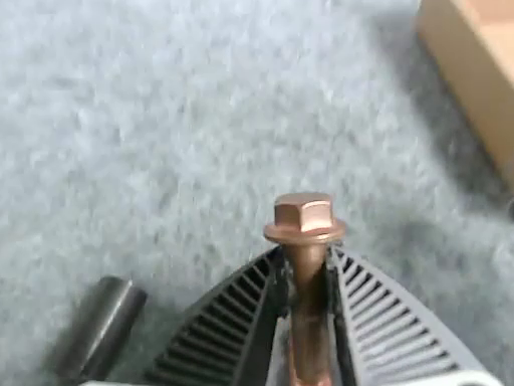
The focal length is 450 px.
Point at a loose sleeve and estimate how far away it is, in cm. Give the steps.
Position in the image: (97, 329)
Edges: (74, 323), (122, 346)
Apparent size = √((122 − 74)² + (346 − 323)²) = 53 px
True size ≈ 1.7 cm
Depth = focal length × true size / apparent size = 450 × 1.7 / 53 = 14.4 cm
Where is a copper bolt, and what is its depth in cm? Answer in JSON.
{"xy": [304, 217], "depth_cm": 11.4}
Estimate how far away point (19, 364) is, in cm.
14.8
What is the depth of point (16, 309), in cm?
15.8
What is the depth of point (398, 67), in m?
0.26
